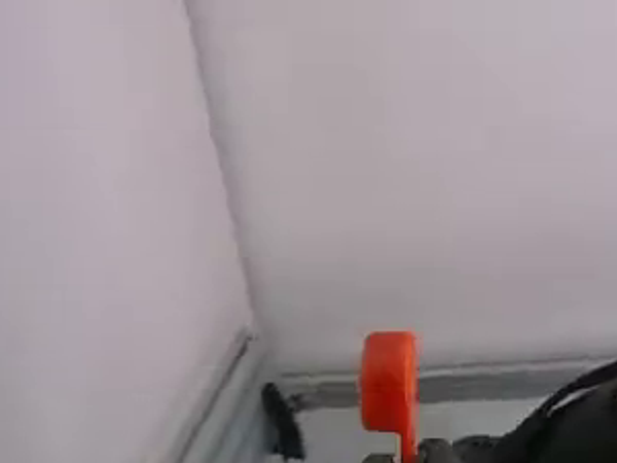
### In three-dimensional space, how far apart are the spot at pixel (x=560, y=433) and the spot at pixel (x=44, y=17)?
534 millimetres

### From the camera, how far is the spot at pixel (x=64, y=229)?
667 millimetres

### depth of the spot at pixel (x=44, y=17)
659 millimetres

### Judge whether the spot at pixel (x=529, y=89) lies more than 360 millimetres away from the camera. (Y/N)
Y

